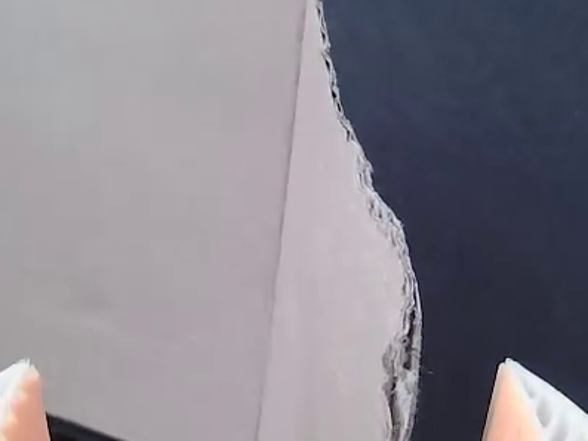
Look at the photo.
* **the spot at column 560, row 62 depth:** 12.6 inches
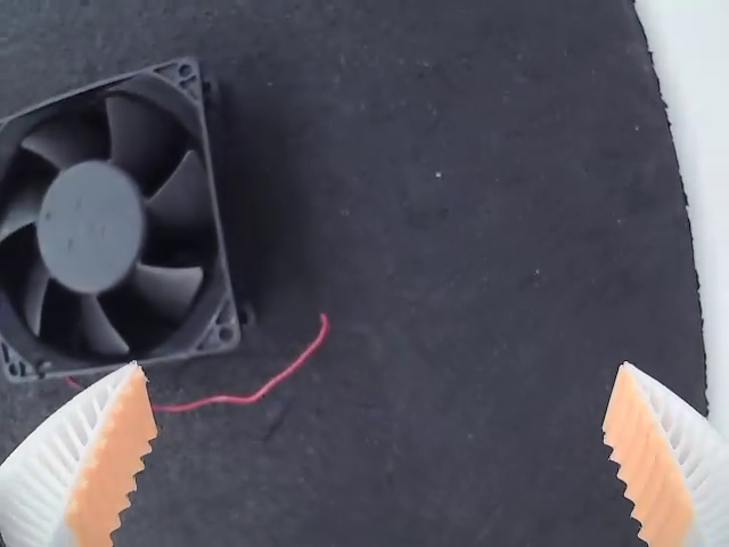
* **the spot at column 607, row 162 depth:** 8.5 inches
